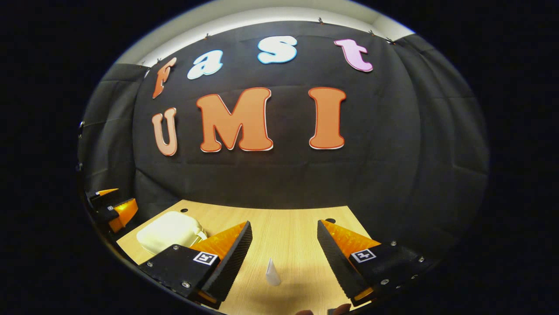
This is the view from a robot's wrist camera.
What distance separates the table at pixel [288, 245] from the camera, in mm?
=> 439 mm
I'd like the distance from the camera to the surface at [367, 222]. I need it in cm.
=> 61.2 cm
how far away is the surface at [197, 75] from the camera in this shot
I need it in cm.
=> 48.4 cm
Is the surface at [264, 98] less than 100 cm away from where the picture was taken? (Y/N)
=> Y
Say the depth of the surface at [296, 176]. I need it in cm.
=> 62.9 cm
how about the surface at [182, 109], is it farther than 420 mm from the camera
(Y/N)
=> Y
